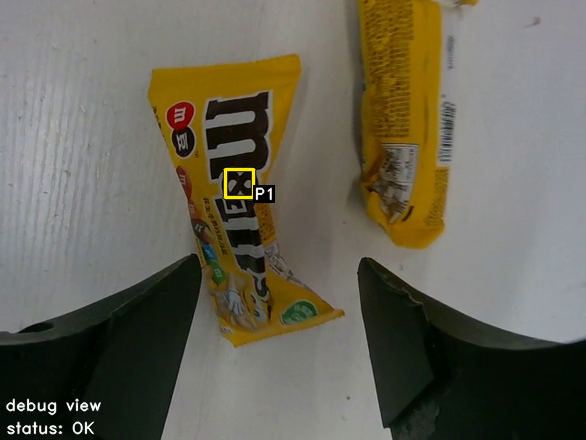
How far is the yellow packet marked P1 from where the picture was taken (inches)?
~5.2 inches
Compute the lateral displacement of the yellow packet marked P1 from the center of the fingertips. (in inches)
Left: 0.5 inches
